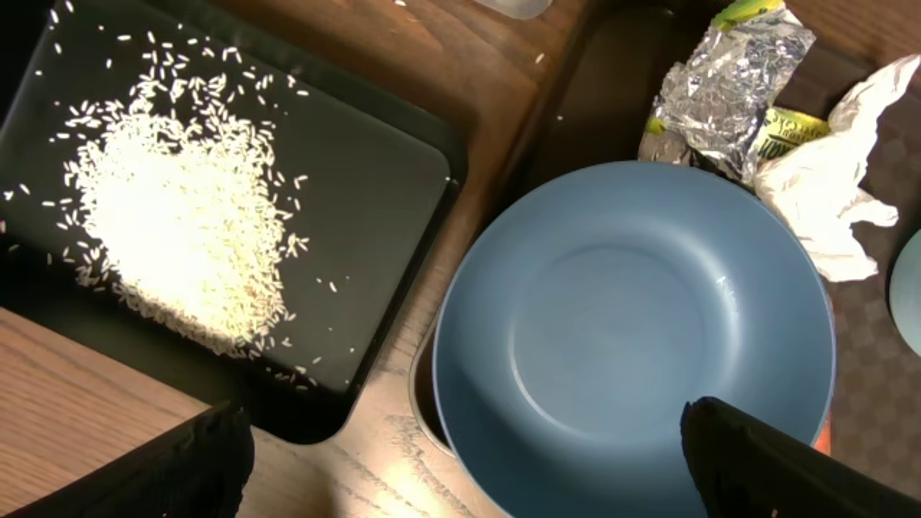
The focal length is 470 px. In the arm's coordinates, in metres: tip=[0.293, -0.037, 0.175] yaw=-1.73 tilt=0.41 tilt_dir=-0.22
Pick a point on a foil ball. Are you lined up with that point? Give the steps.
Foil ball: at (720, 87)
Spot straight below the gripper: (455, 313)
Offset right in the image ≈ 0.134 m
Offset up in the image ≈ 0.117 m
Image right, in the arm's axes = (cos(yaw), sin(yaw)) = (cos(-1.73), sin(-1.73)) = (-0.159, -0.987)
Image up, in the arm's axes = (-sin(yaw), cos(yaw)) = (0.987, -0.159)
Move = offset right * image right + offset up * image up = 0.134 * (-0.159, -0.987) + 0.117 * (0.987, -0.159) = (0.094, -0.151) m
Goal = tip + move = (0.293, -0.037) + (0.094, -0.151) = (0.387, -0.188) m
Distance to move = sqrt(0.094^2 + (-0.151)^2) = 0.178 m
Lined up (within 0.02 m)? 0.178 >= 0.02, so no
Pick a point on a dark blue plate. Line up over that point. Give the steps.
Dark blue plate: at (635, 331)
Spot straight below the gripper: (455, 313)
Offset right in the image ≈ 0.107 m
Offset up in the image ≈ -0.016 m
Image right, in the arm's axes = (cos(yaw), sin(yaw)) = (cos(-1.73), sin(-1.73)) = (-0.159, -0.987)
Image up, in the arm's axes = (-sin(yaw), cos(yaw)) = (0.987, -0.159)
Move = offset right * image right + offset up * image up = 0.107 * (-0.159, -0.987) + (-0.016) * (0.987, -0.159) = (-0.033, -0.103) m
Goal = tip + move = (0.293, -0.037) + (-0.033, -0.103) = (0.260, -0.140) m
Distance to move = sqrt((-0.033)^2 + (-0.103)^2) = 0.108 m
Lined up before moving (within 0.02 m)? 0.108 >= 0.02, so no
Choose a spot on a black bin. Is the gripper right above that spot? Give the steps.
Black bin: at (403, 189)
Spot straight below the gripper: (455, 313)
Offset right in the image ≈ -0.031 m
Offset up in the image ≈ 0.067 m
Image right, in the arm's axes = (cos(yaw), sin(yaw)) = (cos(-1.73), sin(-1.73)) = (-0.159, -0.987)
Image up, in the arm's axes = (-sin(yaw), cos(yaw)) = (0.987, -0.159)
Move = offset right * image right + offset up * image up = -0.031 * (-0.159, -0.987) + 0.067 * (0.987, -0.159) = (0.071, 0.020) m
Goal = tip + move = (0.293, -0.037) + (0.071, 0.020) = (0.364, -0.017) m
Distance to move = sqrt(0.071^2 + 0.020^2) = 0.074 m
Lined up (within 0.02 m)? 0.074 >= 0.02, so no
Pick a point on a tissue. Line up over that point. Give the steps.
Tissue: at (836, 189)
Spot straight below the gripper: (455, 313)
Offset right in the image ≈ 0.202 m
Offset up in the image ≈ 0.067 m
Image right, in the arm's axes = (cos(yaw), sin(yaw)) = (cos(-1.73), sin(-1.73)) = (-0.159, -0.987)
Image up, in the arm's axes = (-sin(yaw), cos(yaw)) = (0.987, -0.159)
Move = offset right * image right + offset up * image up = 0.202 * (-0.159, -0.987) + 0.067 * (0.987, -0.159) = (0.034, -0.210) m
Goal = tip + move = (0.293, -0.037) + (0.034, -0.210) = (0.327, -0.247) m
Distance to move = sqrt(0.034^2 + (-0.210)^2) = 0.213 m
Lined up before moving (within 0.02 m)? 0.213 >= 0.02, so no
